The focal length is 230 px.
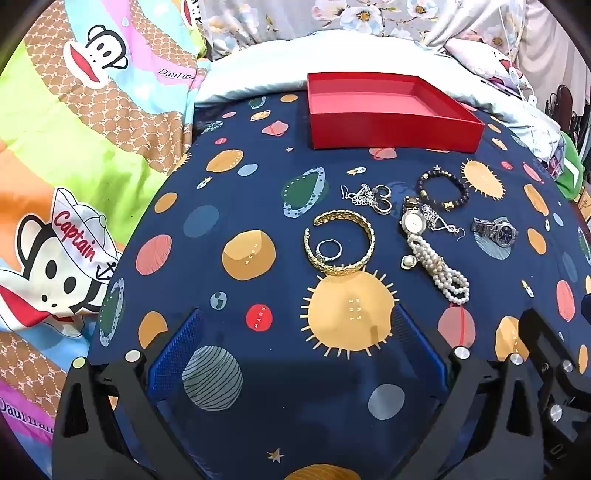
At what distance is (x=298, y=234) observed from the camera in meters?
0.191

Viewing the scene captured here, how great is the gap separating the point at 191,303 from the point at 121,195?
241 millimetres

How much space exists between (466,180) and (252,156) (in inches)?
10.60

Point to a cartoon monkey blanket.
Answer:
[74, 155]

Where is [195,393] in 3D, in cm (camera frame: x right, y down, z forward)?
(-7.0, 10.7, 12.0)

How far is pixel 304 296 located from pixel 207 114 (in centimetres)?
46.2

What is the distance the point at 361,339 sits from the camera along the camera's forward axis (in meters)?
0.134

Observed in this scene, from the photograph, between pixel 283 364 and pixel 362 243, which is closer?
pixel 283 364

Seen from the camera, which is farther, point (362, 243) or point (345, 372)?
point (362, 243)

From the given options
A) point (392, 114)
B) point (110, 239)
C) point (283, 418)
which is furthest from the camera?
point (110, 239)

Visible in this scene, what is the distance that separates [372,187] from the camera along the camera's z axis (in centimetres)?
21.3

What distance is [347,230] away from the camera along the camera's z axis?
0.614 ft

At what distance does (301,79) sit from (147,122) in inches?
12.77

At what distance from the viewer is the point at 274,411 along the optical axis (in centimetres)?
11.1

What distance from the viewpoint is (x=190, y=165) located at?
0.950 ft

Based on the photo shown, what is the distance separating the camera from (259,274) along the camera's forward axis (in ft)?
0.568

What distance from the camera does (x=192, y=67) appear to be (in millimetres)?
477

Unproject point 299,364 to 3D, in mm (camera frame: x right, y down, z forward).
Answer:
(2, 80, 130)
